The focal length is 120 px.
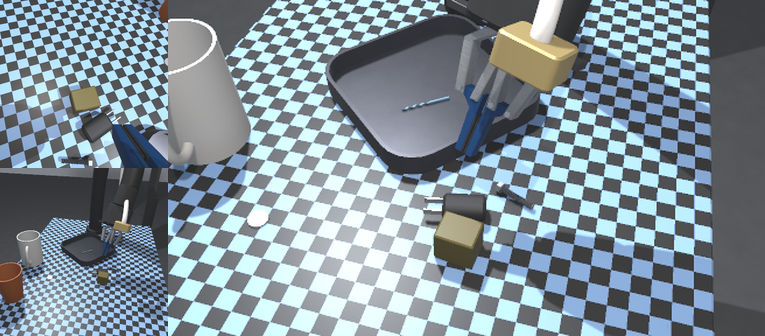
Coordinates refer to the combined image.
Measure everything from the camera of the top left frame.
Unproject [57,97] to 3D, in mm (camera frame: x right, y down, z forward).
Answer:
(-42, 21, 186)

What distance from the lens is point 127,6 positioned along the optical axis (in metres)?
0.278

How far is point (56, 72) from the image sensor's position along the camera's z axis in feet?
0.653

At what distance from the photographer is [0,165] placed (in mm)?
147

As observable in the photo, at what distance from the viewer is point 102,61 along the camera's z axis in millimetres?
221

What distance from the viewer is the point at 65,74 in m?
0.201

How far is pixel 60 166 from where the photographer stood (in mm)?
159

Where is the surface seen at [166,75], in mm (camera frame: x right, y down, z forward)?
(147, -16, 232)

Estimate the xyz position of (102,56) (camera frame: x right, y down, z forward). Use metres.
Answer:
(0.034, -0.051, 0.224)

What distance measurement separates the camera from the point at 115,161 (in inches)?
6.78

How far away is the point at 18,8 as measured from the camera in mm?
229

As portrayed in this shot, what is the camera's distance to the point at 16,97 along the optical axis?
0.175 metres
